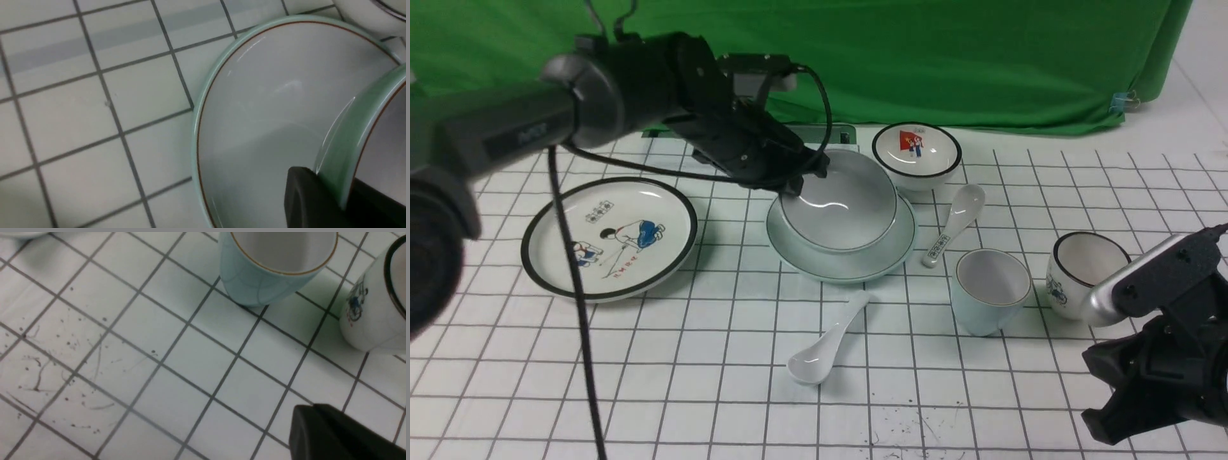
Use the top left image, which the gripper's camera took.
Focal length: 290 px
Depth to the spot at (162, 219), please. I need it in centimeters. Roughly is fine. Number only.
17

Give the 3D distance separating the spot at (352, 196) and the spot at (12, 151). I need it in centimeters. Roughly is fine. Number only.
16

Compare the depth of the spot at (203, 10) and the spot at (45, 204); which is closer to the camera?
spot at (45, 204)

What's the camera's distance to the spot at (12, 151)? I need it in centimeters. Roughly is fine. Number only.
16

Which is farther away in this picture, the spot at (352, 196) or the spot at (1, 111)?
spot at (1, 111)

